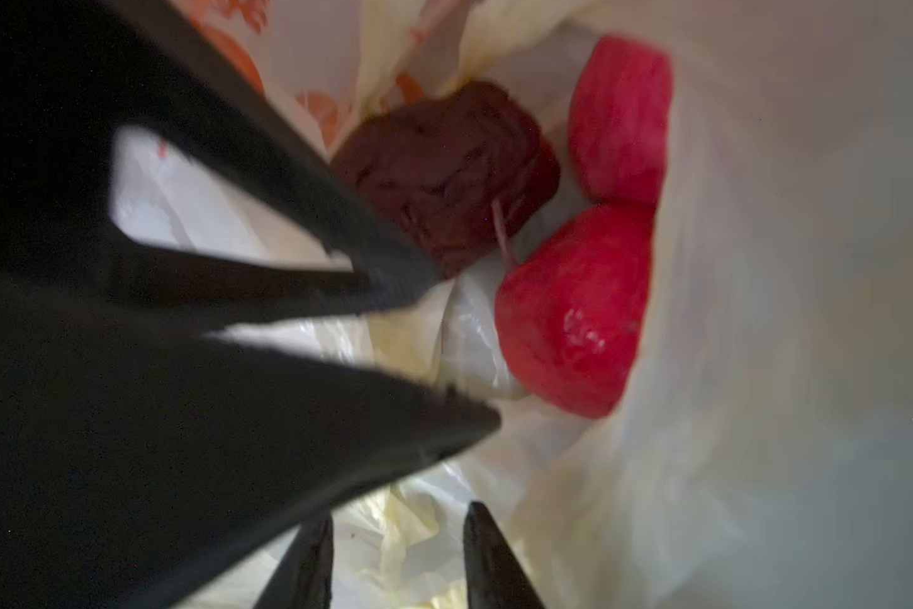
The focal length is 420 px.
1. Across and up/down, how far is the dark wrinkled fruit at (437, 158) from where the TCP is pointing?
Options: right 1 centimeter / down 6 centimeters | right 1 centimeter / up 6 centimeters
right 1 centimeter / up 6 centimeters
2. Determine if the end effector, advanced 10 centimeters along its pointing direction, would still be short of the dark wrinkled fruit at (437, 158).
Options: Yes | No
No
